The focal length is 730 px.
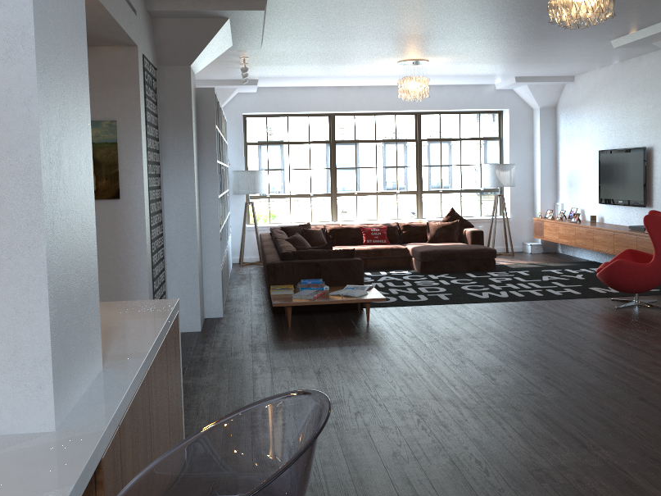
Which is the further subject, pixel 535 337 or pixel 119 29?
pixel 535 337

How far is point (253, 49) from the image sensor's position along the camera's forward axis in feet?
26.6

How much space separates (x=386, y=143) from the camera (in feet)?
42.6

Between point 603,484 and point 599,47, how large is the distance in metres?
7.07

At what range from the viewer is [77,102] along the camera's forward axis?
2181 mm

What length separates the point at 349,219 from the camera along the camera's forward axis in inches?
515

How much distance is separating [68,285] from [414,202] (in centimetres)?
1143

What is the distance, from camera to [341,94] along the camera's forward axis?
12.5 m

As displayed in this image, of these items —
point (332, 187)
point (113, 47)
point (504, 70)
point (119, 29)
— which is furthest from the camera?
point (332, 187)

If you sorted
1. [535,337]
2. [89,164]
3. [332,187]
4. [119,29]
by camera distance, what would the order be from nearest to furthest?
[89,164], [119,29], [535,337], [332,187]

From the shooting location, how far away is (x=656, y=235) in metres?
7.38

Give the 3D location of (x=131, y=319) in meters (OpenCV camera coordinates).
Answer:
(-0.89, 0.32, 3.28)

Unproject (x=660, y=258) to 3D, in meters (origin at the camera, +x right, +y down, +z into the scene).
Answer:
(3.38, 0.11, 7.41)

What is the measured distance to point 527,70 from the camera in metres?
11.1

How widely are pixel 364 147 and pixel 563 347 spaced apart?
7.49 m

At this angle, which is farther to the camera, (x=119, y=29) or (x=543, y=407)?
(x=119, y=29)

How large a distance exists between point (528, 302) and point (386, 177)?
5397 millimetres

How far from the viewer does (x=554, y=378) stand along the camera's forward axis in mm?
5174

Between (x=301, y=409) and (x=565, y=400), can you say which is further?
(x=565, y=400)

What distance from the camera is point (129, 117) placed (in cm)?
557

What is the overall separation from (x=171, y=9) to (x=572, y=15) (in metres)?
3.26

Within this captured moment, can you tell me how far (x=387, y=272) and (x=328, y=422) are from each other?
21.2 ft

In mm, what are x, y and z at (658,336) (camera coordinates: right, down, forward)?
(2862, 769, 6333)
